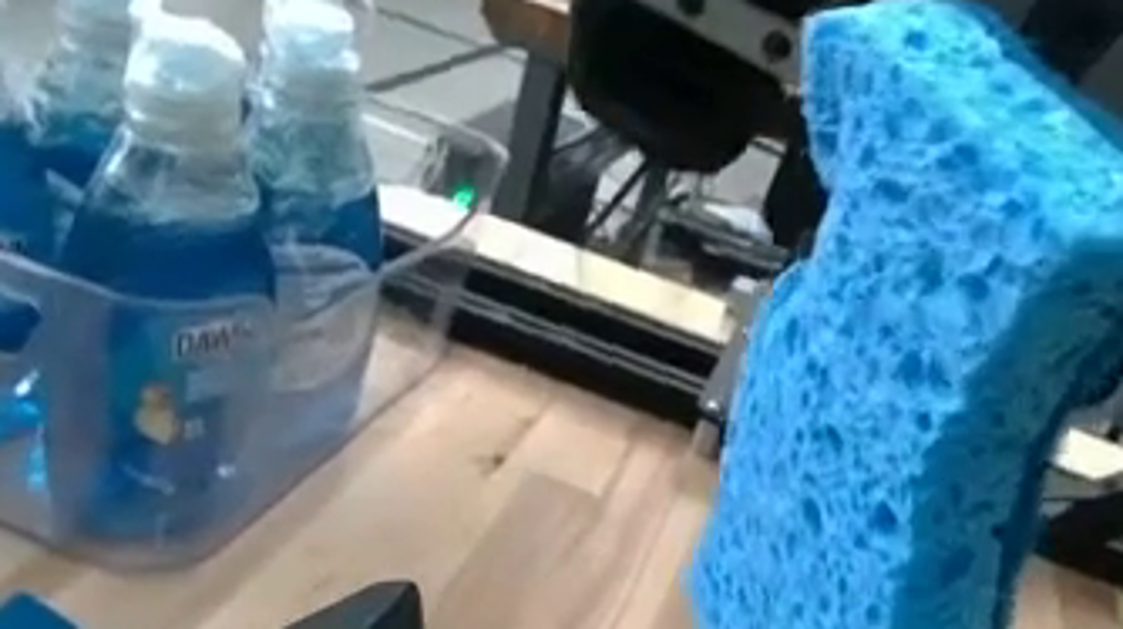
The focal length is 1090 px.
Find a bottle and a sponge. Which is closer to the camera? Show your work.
Bottle: pixel (156, 395), depth ≈ 33.8 cm
Sponge: pixel (1013, 233), depth ≈ 9.4 cm
Depths: 9.4 < 33.8
Closer to the camera: sponge
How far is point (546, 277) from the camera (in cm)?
65.6
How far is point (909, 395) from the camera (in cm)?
10.7
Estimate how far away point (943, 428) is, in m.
0.101
